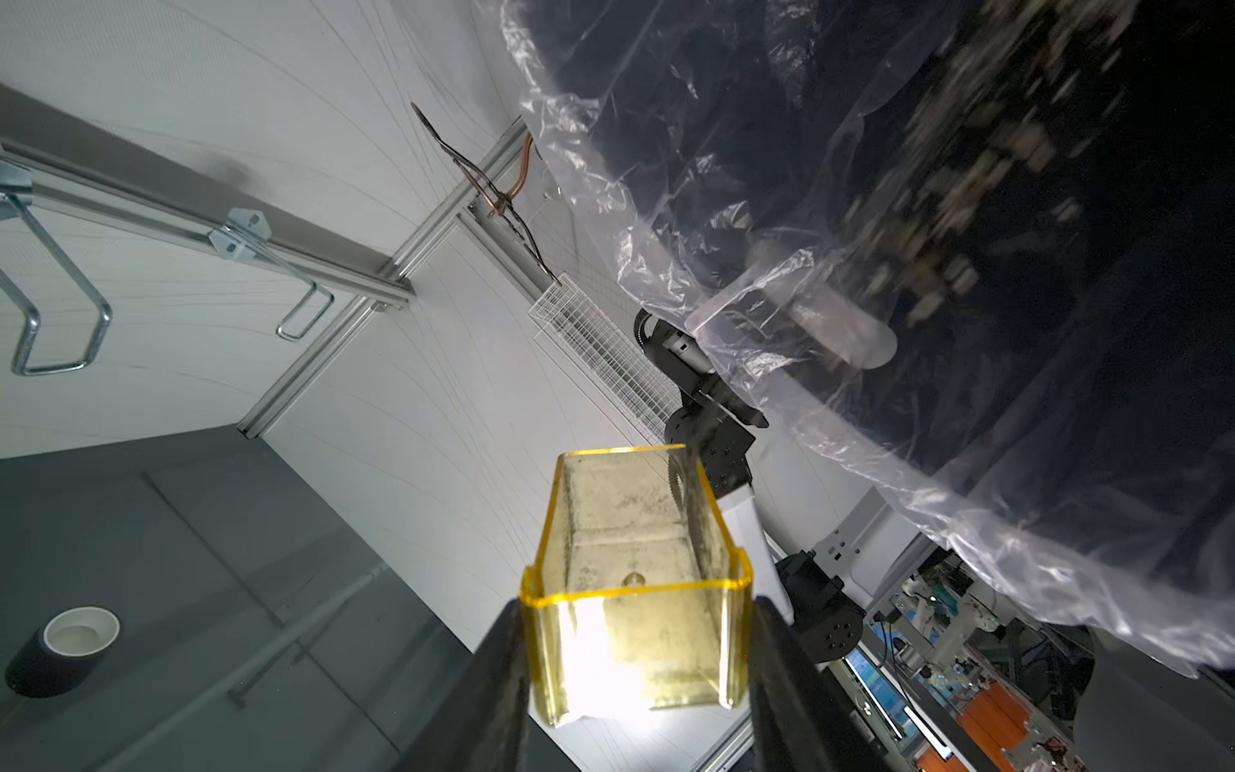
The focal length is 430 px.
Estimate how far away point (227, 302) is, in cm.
54.8
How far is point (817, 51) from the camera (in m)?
0.183
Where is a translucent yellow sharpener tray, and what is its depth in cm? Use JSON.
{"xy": [666, 601], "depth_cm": 8.5}
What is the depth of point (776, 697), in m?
0.070
